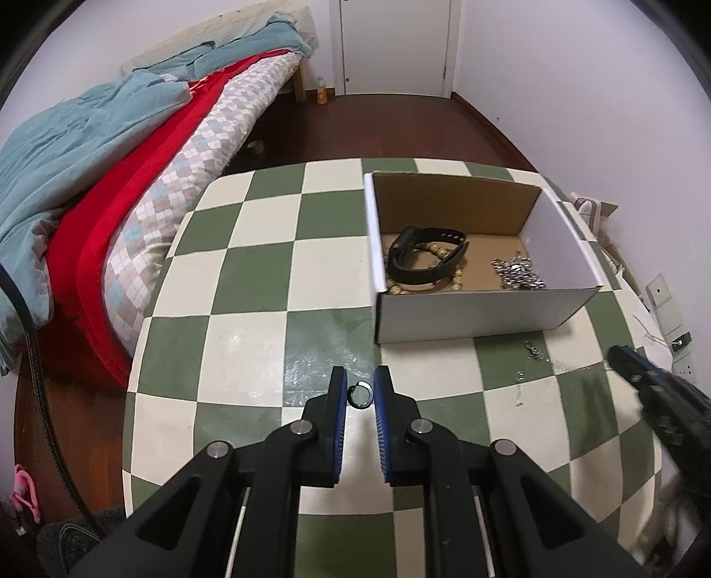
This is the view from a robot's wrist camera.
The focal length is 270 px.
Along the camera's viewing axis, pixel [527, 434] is 0.166 m out.
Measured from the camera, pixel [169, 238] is 0.320 m away.
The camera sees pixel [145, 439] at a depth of 0.163 m.
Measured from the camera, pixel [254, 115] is 0.594 m away.
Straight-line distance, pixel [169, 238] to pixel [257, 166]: 1.037 m.
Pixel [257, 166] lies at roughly 1.155 m from the camera.
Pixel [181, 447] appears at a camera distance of 0.165 m.
